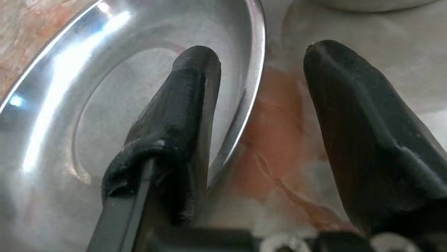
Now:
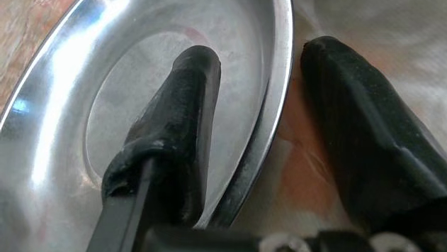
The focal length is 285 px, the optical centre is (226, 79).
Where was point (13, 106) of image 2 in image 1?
[9, 102]
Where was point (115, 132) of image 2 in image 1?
[104, 131]
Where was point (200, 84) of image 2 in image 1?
on the gripper
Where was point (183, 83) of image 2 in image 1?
on the gripper
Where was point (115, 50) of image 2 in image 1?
[109, 61]
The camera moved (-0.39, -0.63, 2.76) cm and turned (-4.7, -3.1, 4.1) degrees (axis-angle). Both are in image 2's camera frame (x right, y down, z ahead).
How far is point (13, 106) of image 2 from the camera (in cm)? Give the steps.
In image 1: (9, 102)
Lens distortion: small
With the camera's turn undone = (9, 102) rotated by (4.7, 3.1, -4.1) degrees = (35, 92)
Parallax in x = 35 − 13 = 22 px
Pixels from centre = 35 − 226 = -191 px
Depth = (focal length × move right − pixels from centre × move ahead) / parallax = (285 × (-0.39) − (-191) × 2.76) / 22 = (-111.15 − (-527.16)) / 22 = 416.01 / 22 = 18.9 cm
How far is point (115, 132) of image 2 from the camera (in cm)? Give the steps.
In image 1: (104, 131)
Lens distortion: small
With the camera's turn undone = (104, 131) rotated by (4.7, 3.1, -4.1) degrees = (126, 114)
Parallax in y = 114 − 132 = -18 px
Pixels from centre = 114 − 79 = 35 px
Depth = (focal length × move down − pixels from centre × move ahead) / parallax = (285 × (-0.63) − 35 × 2.76) / (-18) = (-179.55 − 96.6) / (-18) = -276.15 / (-18) = 15.3 cm
